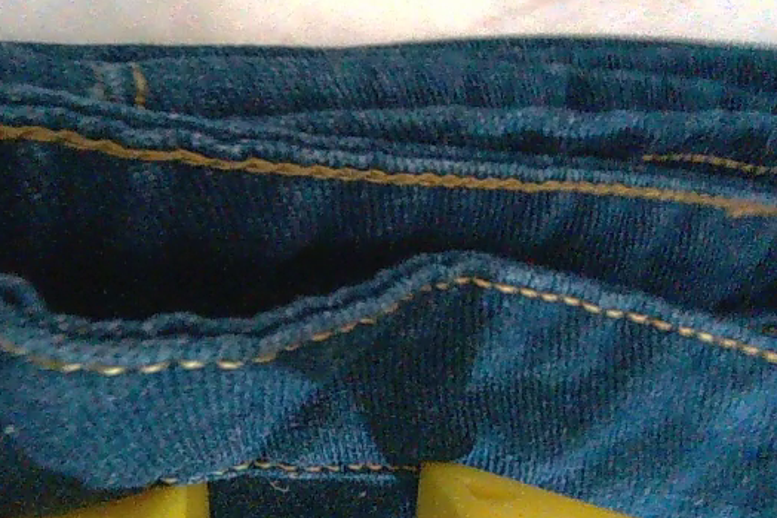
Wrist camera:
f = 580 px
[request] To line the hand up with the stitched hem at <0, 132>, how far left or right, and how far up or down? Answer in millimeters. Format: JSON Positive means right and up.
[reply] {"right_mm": -34, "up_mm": 58}
